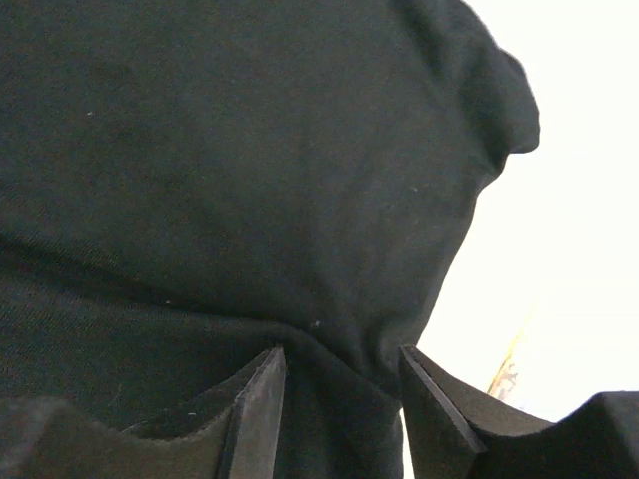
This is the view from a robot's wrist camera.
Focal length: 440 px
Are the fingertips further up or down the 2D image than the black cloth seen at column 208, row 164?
down
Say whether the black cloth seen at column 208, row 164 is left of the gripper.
yes
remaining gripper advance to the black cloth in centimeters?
3.4cm
